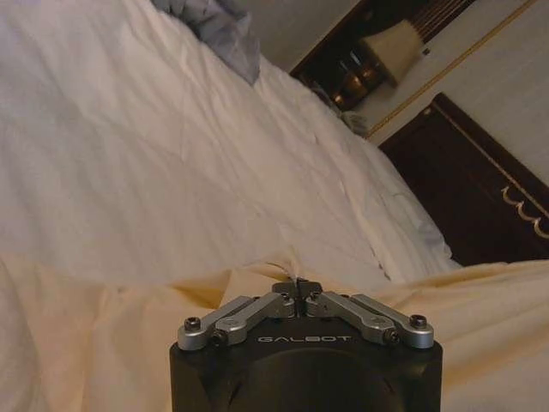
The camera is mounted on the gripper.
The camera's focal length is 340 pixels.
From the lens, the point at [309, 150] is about 1.03m away.
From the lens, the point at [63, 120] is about 0.36m away.
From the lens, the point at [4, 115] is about 0.30m away.
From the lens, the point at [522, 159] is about 1.80m away.
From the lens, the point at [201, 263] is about 0.39m away.
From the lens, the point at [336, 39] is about 3.48m away.
